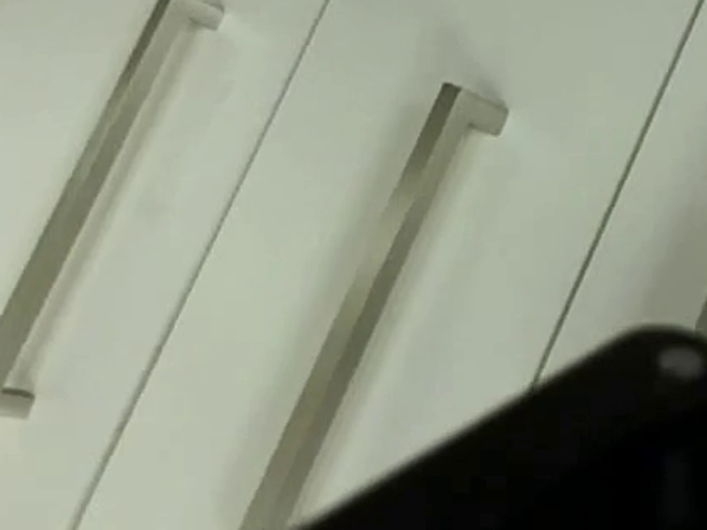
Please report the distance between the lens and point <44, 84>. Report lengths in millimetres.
818 mm
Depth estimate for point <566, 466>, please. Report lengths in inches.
4.1 in
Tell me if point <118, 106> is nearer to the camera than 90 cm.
Yes
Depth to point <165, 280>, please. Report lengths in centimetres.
66.9 cm
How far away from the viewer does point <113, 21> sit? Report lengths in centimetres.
78.3 cm
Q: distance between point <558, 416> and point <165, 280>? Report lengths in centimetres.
56.9 cm
